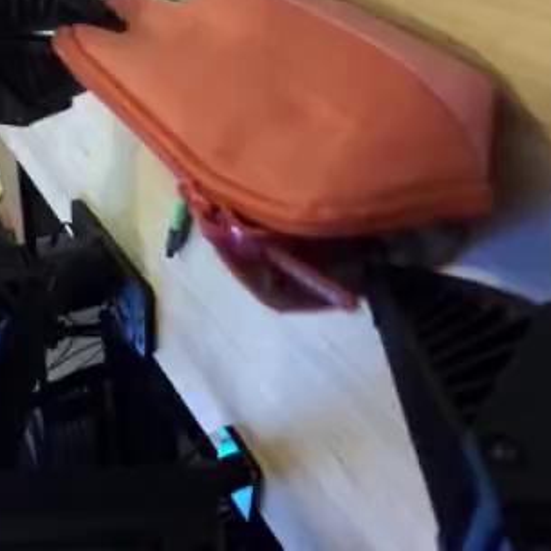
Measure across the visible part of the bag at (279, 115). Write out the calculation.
Physical size ~ 9.4 cm
Edge pixels: (182, 194), (391, 24)
Size in the image = sqrt((391 - 182)**2 + (194 - 24)**2) = 269 px
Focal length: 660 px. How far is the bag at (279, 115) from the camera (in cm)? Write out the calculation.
Distance = focal length * physical size / size in the image = 660 * 9.4 / 269 = 23.1 cm
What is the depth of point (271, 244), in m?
0.202
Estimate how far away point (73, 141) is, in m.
0.687
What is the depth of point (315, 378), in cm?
35.3
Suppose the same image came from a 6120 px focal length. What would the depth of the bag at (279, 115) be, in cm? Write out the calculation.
Distance = focal length * physical size / size in the image = 6120 * 9.4 / 269 = 213.9 cm
